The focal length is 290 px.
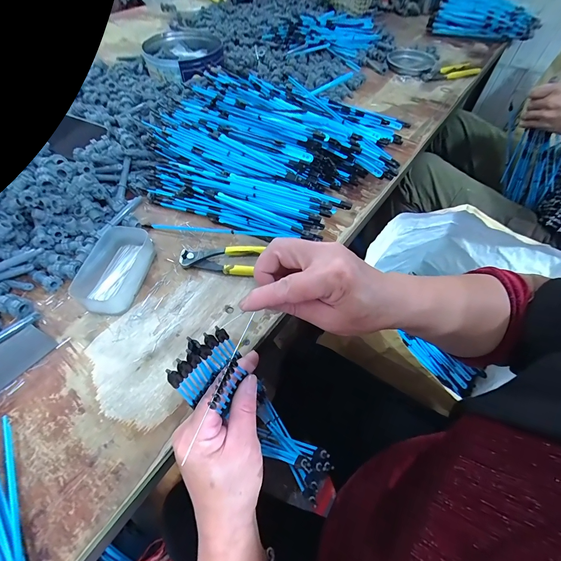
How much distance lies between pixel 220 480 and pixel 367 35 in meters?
1.272

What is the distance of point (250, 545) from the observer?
205mm

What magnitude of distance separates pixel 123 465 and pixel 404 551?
24.5 cm

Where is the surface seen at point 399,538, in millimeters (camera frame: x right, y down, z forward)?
(79, 171, 192)

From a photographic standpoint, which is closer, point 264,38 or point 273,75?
point 273,75

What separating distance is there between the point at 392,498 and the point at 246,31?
1262 millimetres

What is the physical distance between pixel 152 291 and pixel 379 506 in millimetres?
344

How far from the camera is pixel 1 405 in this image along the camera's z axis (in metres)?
0.304

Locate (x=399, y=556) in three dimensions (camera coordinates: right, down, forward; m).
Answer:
(0.074, 0.172, 0.180)

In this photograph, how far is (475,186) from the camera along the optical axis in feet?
2.259

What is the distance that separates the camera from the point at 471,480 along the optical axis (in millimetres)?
178

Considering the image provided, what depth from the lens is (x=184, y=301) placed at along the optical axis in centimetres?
38.2

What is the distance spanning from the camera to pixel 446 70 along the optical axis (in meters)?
0.797

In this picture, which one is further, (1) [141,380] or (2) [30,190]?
(2) [30,190]

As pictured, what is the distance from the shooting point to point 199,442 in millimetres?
204

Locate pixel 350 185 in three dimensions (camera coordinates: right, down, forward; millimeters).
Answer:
(123, -168, 513)

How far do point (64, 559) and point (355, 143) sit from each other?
56.6 cm

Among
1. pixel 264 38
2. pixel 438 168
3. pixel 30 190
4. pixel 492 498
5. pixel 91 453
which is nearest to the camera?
pixel 492 498

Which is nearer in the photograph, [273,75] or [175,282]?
[175,282]

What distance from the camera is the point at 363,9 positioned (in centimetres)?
123.7

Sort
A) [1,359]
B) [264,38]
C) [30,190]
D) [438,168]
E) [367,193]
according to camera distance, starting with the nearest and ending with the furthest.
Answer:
[1,359]
[30,190]
[367,193]
[438,168]
[264,38]

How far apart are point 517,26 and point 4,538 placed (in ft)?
4.898

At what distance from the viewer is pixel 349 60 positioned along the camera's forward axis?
33.78 inches
